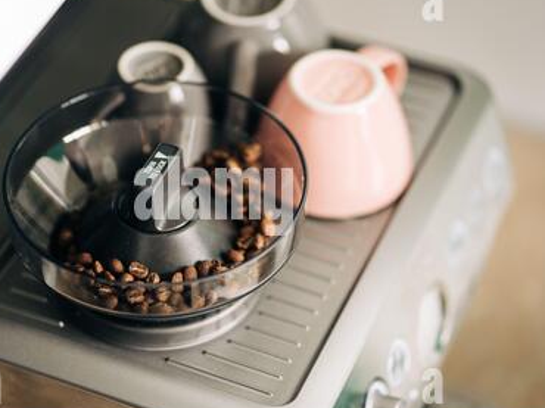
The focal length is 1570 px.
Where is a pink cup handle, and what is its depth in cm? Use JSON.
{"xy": [389, 65], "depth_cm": 78.8}
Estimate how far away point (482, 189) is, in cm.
83.1
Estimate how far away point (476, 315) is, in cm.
101.7
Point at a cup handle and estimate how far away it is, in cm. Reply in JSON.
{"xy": [243, 68], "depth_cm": 78.1}
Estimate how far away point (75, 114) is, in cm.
75.0
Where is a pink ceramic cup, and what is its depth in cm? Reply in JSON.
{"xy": [348, 128], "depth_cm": 73.6}
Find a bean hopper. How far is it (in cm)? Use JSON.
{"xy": [134, 177], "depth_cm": 67.6}
